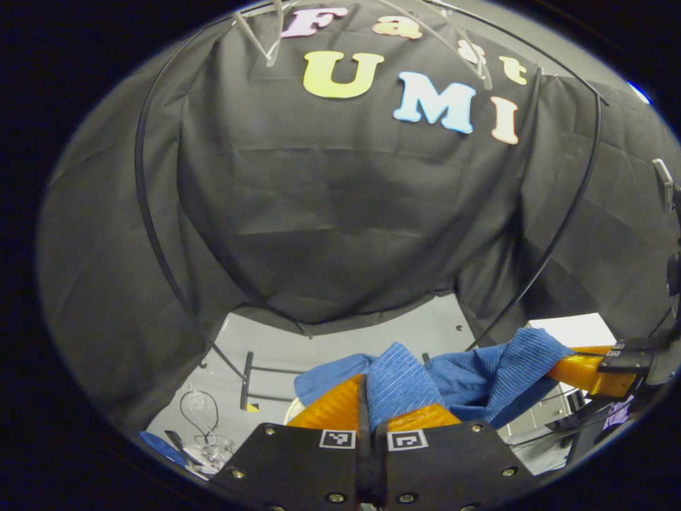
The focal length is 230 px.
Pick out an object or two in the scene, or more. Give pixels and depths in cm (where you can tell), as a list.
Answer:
- blue clothes (444, 376)
- black cloth wall (345, 199): 75.2 cm

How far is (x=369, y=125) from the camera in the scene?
60.4cm

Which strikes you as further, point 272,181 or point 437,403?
point 272,181

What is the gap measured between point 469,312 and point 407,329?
0.41 metres

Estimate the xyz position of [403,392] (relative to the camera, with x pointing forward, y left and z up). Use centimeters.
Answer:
(9.1, -2.9, -7.7)

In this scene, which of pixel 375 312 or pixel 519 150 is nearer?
pixel 519 150

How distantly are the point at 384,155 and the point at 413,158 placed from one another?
0.10 meters

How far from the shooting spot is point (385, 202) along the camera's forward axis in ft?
2.46

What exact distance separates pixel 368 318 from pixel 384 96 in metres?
1.04

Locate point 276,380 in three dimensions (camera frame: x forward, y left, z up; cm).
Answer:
(77.4, 28.3, -57.0)

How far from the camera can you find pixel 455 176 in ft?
2.21

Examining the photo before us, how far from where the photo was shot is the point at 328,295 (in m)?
0.97

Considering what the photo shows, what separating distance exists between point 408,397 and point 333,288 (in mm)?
860

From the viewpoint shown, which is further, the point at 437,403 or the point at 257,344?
the point at 257,344

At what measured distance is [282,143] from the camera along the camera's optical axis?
64.9 centimetres

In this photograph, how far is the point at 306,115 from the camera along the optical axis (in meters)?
0.59

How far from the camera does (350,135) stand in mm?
632

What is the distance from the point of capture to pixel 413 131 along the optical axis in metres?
0.60
